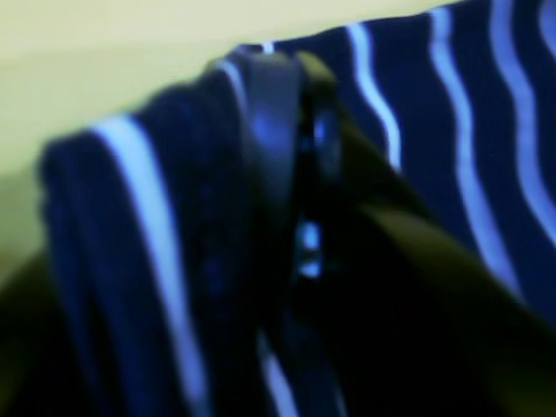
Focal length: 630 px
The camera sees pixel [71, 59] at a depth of 14 cm.
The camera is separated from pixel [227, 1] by 16 cm.
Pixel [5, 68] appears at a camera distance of 13 cm.
